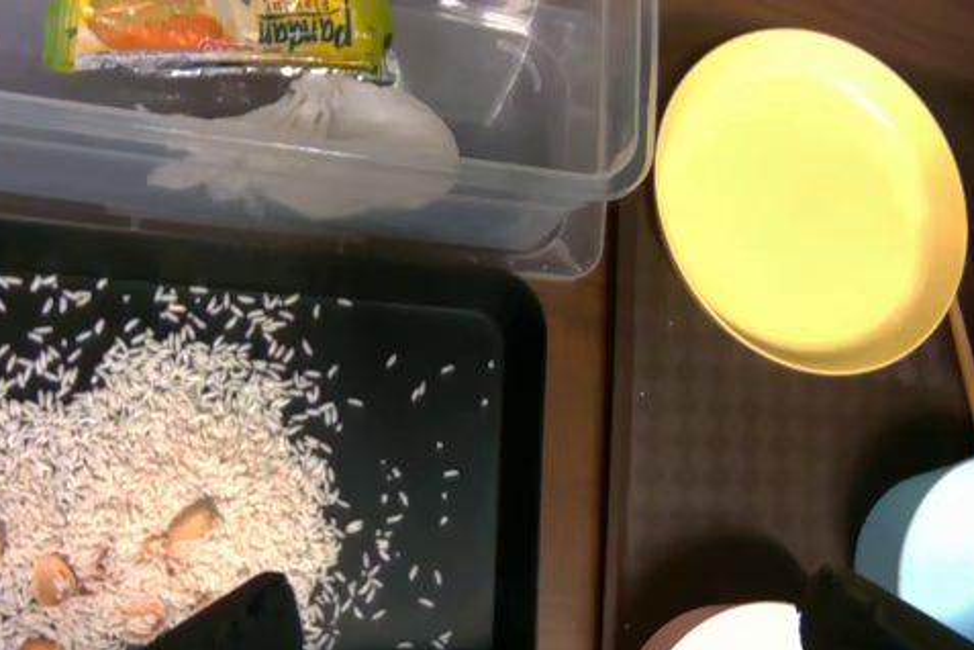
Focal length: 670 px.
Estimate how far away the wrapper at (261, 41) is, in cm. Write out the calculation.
Actual span ≈ 13.6 cm
Edges: (43, 41), (391, 41)
Span in pixels = 391 - 43 = 348 px
Depth = focal length · actual span / span in pixels = 670 · 13.6 / 348 = 26.2 cm
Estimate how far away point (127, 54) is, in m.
0.265
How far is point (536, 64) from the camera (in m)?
0.331
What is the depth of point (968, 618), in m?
0.346
